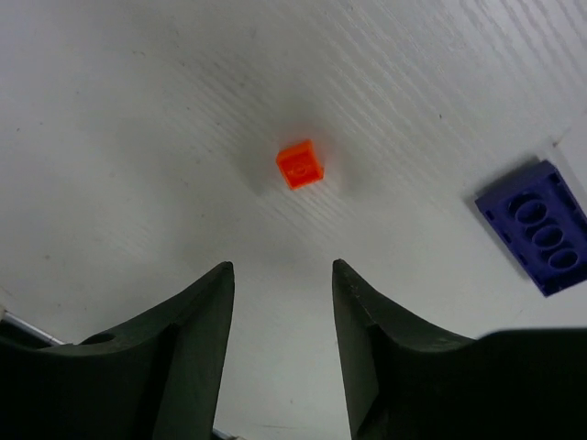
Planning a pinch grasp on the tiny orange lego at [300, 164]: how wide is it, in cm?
1.7
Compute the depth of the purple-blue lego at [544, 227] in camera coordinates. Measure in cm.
15.4
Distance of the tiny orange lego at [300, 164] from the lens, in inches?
6.1
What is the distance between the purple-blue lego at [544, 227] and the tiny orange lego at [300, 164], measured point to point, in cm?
10.8
